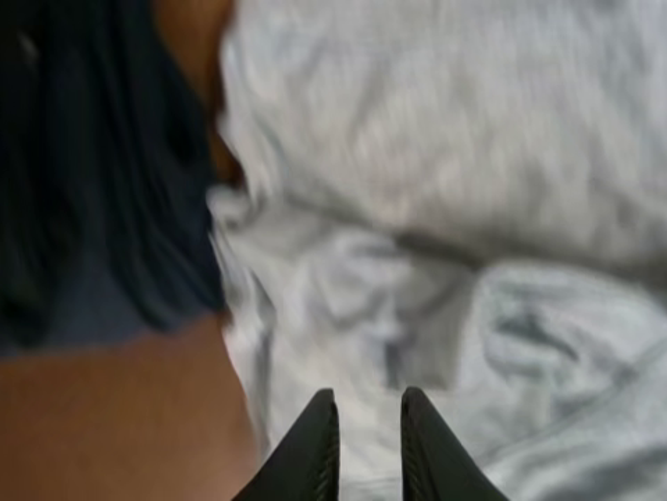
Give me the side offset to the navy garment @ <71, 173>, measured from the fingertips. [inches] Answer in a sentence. Laterally, the navy garment @ <71, 173> lies away from the gripper tips by 5.3 in to the left.
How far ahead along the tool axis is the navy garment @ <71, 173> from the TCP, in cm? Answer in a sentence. In the gripper's forward direction, the gap from the tips to the navy garment @ <71, 173> measures 12.5 cm.
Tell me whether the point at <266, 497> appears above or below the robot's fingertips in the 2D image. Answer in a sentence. The point at <266, 497> appears below the robot's fingertips in the 2D image.
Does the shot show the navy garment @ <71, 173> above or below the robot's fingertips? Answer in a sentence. In the shot, the navy garment @ <71, 173> is above the robot's fingertips.
